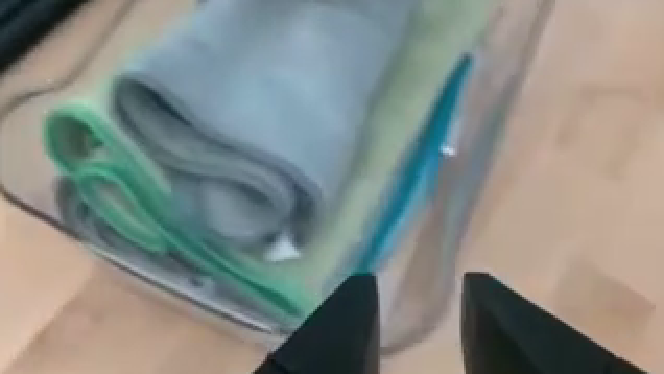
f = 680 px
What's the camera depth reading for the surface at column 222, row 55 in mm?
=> about 262 mm
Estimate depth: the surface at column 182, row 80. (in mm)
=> about 249 mm
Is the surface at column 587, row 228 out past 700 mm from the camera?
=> no
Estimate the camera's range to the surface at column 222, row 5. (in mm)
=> about 277 mm
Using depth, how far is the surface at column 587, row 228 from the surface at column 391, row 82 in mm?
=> about 137 mm
